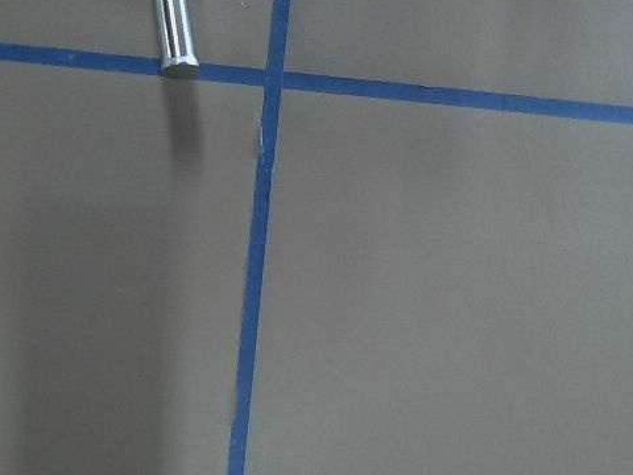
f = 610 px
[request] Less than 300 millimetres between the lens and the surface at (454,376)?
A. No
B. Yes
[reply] A.
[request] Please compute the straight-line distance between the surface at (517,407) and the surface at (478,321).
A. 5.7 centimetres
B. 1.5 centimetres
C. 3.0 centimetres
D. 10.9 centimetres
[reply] A.
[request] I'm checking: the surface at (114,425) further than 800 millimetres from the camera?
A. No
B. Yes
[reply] A.
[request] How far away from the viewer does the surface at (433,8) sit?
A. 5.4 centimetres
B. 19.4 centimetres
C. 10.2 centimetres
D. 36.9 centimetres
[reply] D.
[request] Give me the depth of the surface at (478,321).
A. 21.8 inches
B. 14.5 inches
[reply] B.
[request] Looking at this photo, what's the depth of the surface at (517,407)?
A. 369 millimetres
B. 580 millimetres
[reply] A.
